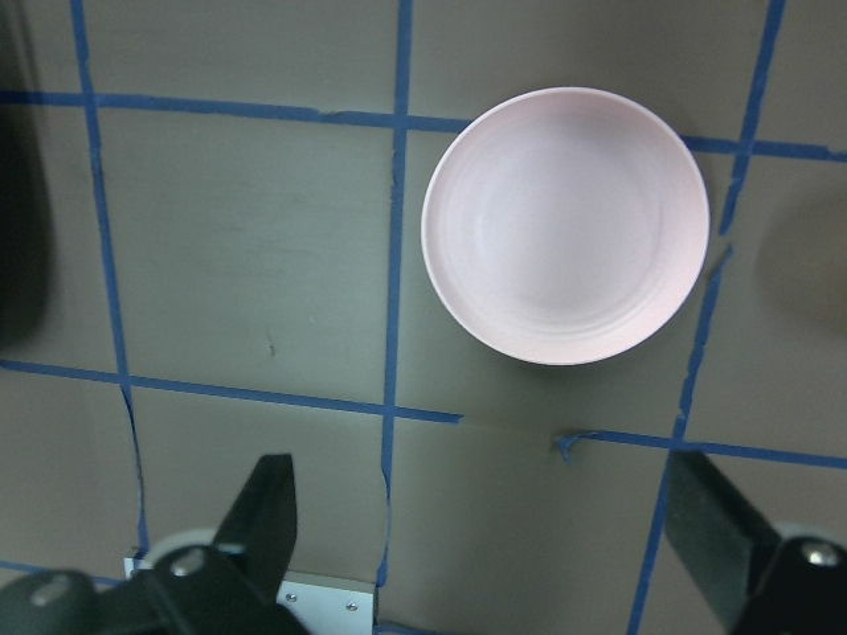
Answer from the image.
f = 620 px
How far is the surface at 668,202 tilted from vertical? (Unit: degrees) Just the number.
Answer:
54
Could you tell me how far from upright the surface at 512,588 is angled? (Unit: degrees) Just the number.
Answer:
90
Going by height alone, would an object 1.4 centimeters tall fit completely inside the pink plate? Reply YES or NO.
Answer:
YES
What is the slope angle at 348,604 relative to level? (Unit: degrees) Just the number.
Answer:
1
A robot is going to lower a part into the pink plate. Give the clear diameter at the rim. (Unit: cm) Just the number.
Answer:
18.6
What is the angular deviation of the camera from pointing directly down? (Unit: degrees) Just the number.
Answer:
21
